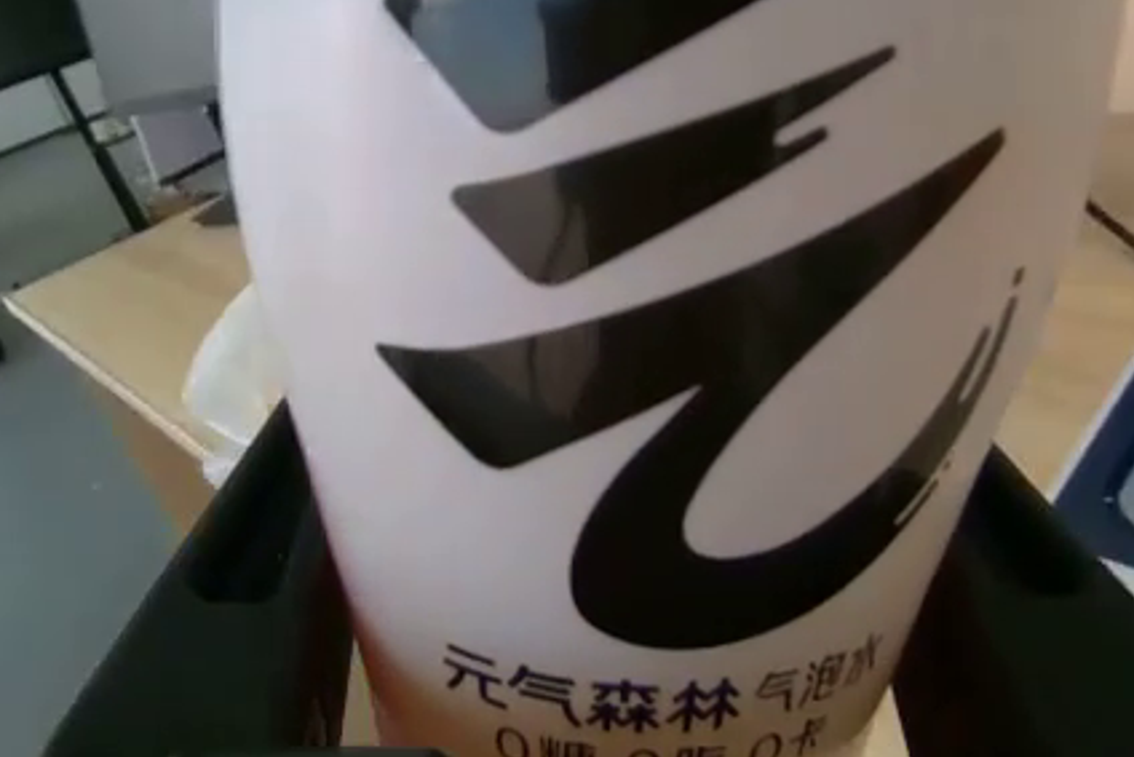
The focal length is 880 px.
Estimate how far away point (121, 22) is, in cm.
100.0
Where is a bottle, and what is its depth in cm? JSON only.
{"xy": [661, 132], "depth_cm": 5.1}
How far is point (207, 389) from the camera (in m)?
0.42
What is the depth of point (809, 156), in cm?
5.2
